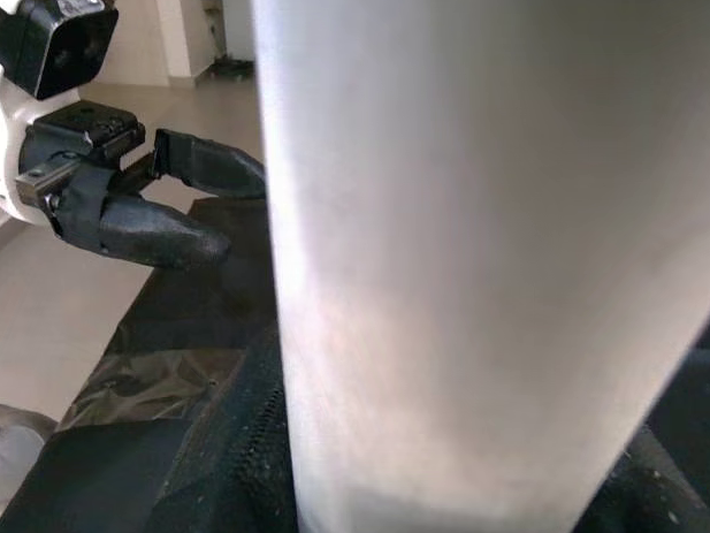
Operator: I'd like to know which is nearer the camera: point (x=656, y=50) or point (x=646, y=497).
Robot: point (x=656, y=50)
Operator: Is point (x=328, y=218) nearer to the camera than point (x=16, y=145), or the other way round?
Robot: point (x=328, y=218)
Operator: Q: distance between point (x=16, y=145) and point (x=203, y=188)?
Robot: approximately 8.4 cm
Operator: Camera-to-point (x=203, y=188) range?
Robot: approximately 25.6 cm
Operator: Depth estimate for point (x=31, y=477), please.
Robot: approximately 21.7 cm
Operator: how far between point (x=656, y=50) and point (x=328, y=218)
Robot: approximately 3.3 cm
